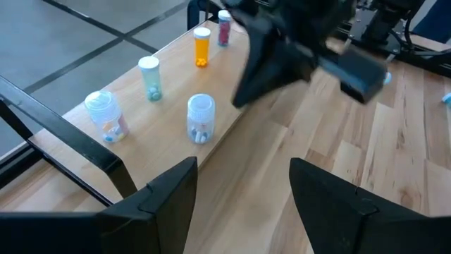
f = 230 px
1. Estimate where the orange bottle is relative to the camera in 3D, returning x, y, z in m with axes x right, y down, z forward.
[-0.038, -0.151, 0.358]
